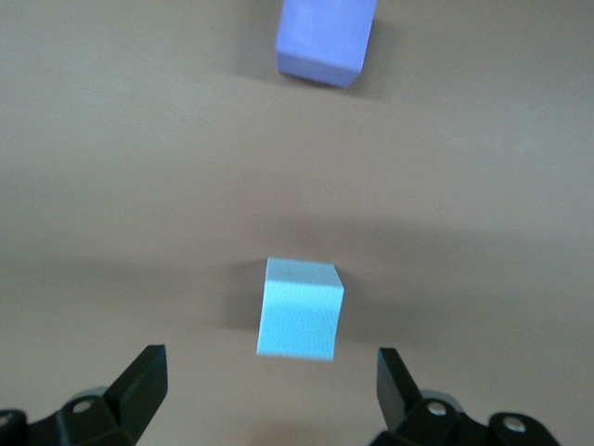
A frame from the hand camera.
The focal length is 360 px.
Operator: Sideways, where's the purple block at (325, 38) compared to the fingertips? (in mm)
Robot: Right 29 mm
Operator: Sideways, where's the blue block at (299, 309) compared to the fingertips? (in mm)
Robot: Right 12 mm
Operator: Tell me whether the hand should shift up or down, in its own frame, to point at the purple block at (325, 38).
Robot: Up
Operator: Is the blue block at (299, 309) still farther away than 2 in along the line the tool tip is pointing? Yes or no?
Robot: Yes
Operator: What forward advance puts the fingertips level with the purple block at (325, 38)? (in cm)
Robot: Approximately 9 cm
